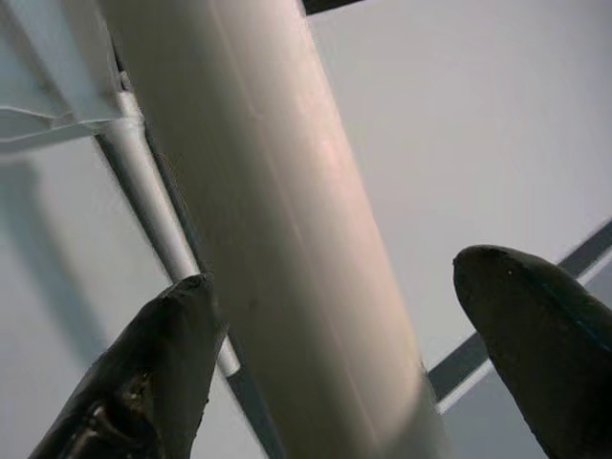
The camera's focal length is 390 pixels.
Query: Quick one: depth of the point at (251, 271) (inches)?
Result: 2.8
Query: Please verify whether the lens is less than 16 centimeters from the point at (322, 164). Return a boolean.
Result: True
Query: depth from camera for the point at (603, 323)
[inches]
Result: 2.5
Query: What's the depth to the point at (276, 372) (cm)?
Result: 7.6
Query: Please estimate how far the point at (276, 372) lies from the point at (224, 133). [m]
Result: 0.047
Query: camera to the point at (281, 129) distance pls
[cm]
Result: 6.9
